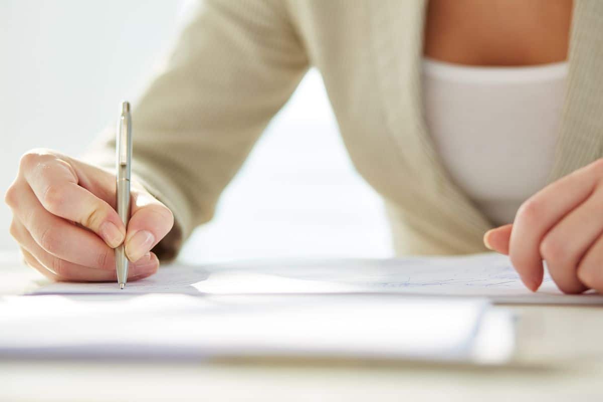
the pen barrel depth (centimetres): 66.6
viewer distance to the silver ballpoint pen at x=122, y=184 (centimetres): 66.9
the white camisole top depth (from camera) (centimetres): 101.1
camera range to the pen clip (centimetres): 67.1
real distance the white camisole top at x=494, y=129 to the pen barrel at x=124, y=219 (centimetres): 49.0
